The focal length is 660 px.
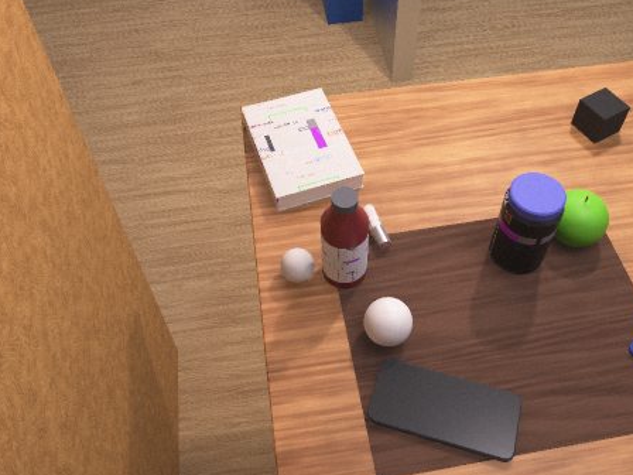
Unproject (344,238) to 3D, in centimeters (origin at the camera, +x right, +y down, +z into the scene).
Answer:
(3.1, 0.1, 74.7)

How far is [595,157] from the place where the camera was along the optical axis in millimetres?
949

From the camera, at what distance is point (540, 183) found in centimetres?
76.0

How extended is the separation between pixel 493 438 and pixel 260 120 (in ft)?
1.771

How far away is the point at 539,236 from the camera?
76.4 centimetres

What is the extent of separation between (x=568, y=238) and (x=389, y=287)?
23.4 centimetres

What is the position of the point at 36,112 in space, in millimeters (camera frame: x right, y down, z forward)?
(-361, -161, 853)

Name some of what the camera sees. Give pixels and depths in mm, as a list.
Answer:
- phone (445, 409): 732 mm
- battery (377, 228): 864 mm
- book (301, 149): 935 mm

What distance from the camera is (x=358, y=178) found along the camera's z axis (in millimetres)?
914

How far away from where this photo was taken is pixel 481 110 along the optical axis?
39.80 inches

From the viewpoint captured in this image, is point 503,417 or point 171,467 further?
point 171,467

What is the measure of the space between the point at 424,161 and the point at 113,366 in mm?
589

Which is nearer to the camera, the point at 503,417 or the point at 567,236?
the point at 503,417

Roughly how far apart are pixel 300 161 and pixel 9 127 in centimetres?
36.7

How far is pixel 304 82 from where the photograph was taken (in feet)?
7.353

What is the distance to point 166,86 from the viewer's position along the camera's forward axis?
2248 mm

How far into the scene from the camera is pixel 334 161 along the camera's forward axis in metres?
0.920
